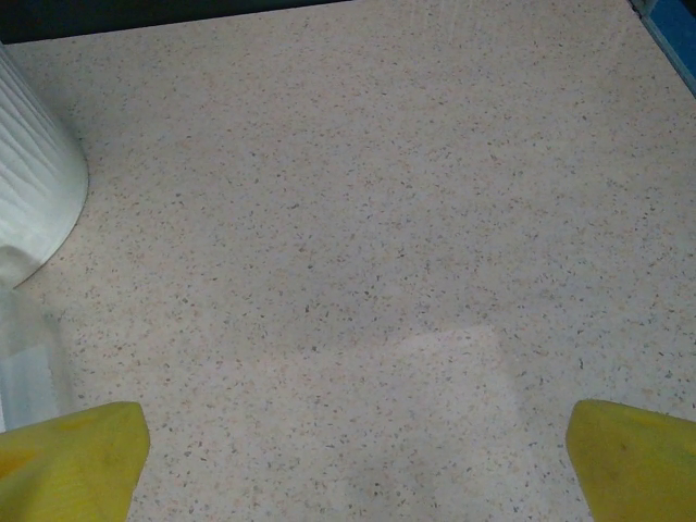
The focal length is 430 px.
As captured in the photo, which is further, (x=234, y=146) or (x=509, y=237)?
(x=234, y=146)

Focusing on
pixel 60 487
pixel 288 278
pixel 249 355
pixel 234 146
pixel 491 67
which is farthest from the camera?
pixel 491 67

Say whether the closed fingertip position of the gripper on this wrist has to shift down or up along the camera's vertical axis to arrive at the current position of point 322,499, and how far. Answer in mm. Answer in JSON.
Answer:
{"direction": "down", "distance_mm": 115}

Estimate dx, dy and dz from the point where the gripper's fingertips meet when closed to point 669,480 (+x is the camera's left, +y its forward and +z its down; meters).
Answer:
(-0.048, -0.028, -0.001)

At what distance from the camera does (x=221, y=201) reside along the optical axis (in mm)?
378

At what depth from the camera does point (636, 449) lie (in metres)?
0.072

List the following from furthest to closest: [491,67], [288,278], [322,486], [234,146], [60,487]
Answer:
[491,67] → [234,146] → [288,278] → [322,486] → [60,487]

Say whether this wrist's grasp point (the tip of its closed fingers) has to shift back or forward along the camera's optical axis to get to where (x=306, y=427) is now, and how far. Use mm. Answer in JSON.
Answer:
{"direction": "forward", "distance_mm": 197}

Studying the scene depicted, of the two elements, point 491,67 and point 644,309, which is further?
point 491,67

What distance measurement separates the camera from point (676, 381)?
293mm

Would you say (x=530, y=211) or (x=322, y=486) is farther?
(x=530, y=211)

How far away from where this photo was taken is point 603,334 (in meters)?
0.310

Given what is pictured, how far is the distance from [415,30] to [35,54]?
1.420 feet

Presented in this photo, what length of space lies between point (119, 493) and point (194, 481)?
225 millimetres

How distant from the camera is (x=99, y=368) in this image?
0.315 metres

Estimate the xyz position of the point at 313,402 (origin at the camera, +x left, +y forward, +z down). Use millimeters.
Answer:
(25, 297, 96)

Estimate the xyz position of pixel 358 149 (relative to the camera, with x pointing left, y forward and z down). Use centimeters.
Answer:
(-0.8, 39.7, -10.8)

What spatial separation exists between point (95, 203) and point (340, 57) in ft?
0.945

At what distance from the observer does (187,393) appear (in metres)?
0.304

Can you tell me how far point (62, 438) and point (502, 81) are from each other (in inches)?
18.34

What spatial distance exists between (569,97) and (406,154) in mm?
178

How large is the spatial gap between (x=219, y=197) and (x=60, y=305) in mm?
154

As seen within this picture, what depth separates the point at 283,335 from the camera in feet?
1.051

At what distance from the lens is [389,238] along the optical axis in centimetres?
35.4

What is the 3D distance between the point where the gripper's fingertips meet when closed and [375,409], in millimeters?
211

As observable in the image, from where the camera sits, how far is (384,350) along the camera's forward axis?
1.023 ft

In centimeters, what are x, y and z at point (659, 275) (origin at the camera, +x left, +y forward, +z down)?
(-24.1, 32.8, 0.8)
